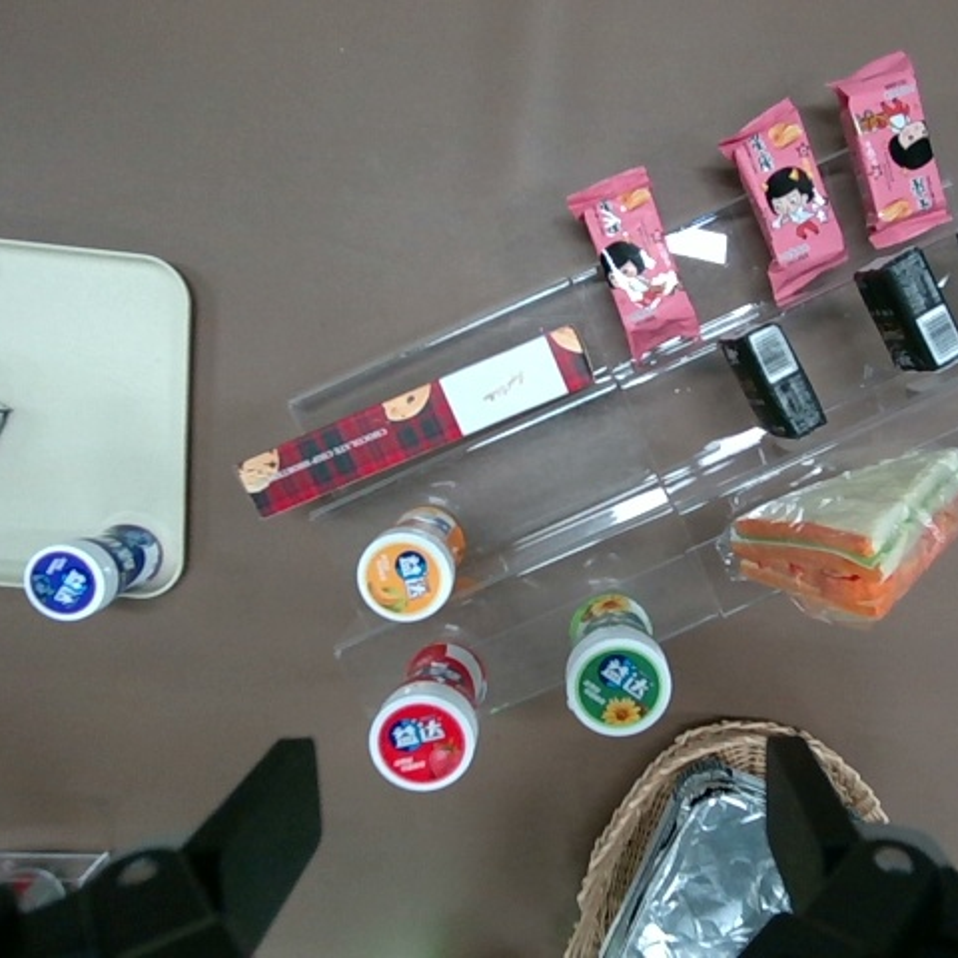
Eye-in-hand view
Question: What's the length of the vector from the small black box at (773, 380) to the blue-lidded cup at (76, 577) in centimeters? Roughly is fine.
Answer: roughly 49 cm

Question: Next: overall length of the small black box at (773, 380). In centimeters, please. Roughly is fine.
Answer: 7 cm end to end.

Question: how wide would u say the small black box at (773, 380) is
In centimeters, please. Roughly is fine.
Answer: Best guess: 4 cm.

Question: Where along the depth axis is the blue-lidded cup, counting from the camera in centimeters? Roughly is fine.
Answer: I'd estimate 53 cm.

